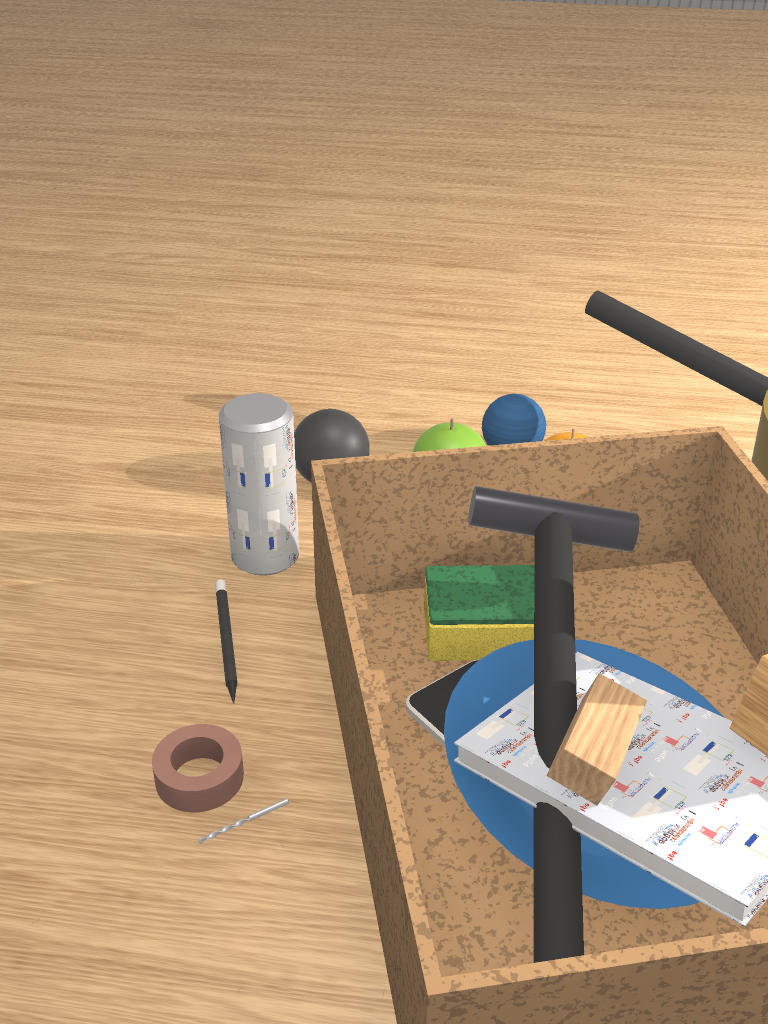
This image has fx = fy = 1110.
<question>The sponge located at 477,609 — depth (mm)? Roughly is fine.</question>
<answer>755</answer>
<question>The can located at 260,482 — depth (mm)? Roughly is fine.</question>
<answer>798</answer>
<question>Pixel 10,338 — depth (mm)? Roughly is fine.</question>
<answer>1179</answer>
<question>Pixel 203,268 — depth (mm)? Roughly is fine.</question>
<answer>1336</answer>
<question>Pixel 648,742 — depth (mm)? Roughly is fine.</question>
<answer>620</answer>
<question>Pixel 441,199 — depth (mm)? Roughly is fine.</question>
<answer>1540</answer>
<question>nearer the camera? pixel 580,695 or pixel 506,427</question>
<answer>pixel 580,695</answer>
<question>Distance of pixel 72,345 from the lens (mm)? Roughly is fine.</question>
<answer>1167</answer>
